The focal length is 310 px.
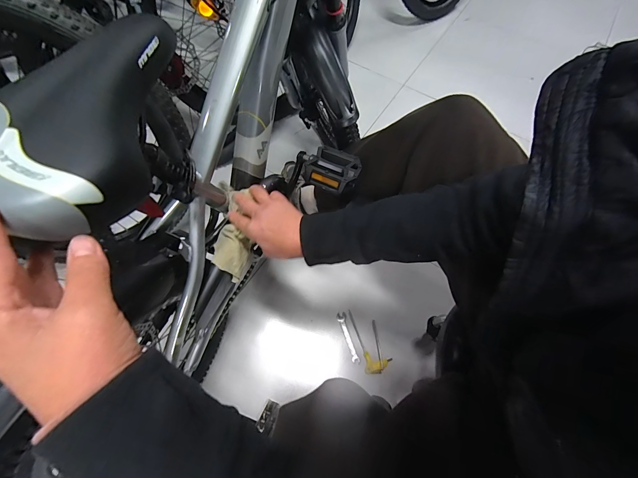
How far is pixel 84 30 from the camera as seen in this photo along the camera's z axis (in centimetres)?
46.3

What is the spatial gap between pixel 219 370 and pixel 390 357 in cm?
38.7

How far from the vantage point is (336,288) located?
2.543ft

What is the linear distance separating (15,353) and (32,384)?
1.6 centimetres

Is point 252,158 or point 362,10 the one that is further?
point 362,10

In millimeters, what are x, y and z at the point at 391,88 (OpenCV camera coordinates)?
(270, -561, 1133)

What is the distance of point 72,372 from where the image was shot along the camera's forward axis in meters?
0.141

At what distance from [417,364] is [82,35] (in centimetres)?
87.3

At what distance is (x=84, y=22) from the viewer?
463 mm

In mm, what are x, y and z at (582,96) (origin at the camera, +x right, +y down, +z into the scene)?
(130, -70, 151)

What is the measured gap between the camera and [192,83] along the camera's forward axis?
2.583 feet

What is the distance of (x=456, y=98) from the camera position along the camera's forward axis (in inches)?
17.84

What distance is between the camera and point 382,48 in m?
1.173

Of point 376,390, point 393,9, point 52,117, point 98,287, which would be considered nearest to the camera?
point 98,287

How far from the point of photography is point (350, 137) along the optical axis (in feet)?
2.216

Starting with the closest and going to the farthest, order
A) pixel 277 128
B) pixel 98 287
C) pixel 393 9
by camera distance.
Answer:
pixel 98 287 → pixel 277 128 → pixel 393 9

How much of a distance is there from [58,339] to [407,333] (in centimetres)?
71.0

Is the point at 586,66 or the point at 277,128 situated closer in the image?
the point at 586,66

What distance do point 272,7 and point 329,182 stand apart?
24.8cm

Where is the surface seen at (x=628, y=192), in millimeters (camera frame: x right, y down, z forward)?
(140, -21, 138)

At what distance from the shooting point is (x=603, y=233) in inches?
6.05

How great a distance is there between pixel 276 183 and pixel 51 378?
448mm

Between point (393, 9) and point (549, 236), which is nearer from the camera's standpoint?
point (549, 236)
